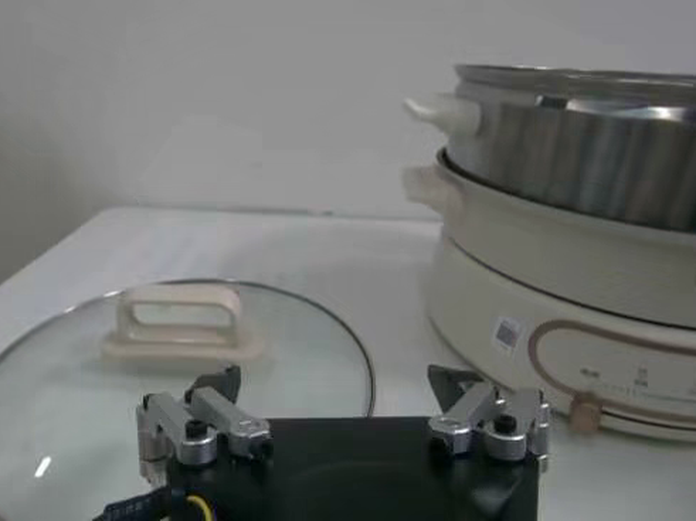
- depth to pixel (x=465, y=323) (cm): 36.3
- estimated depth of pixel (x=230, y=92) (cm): 61.6
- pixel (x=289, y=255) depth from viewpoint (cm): 54.9
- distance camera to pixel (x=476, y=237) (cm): 34.0
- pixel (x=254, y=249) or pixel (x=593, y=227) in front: pixel (x=593, y=227)
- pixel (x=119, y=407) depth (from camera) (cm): 30.1
